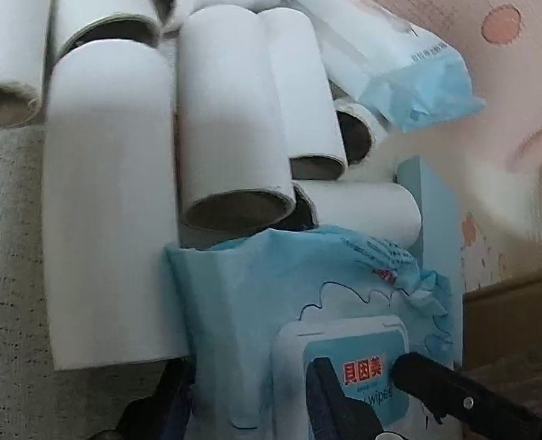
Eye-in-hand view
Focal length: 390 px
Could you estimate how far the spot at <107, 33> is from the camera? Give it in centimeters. roughly 11.7 centimeters
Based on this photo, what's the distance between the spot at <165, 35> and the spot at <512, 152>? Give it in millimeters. roughly 569 millimeters
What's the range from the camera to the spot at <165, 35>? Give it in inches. roughly 6.2 inches
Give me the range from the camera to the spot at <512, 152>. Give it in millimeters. roughly 527 millimeters
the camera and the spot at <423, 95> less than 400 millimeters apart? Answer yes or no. yes
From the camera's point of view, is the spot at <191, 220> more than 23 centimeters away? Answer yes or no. no
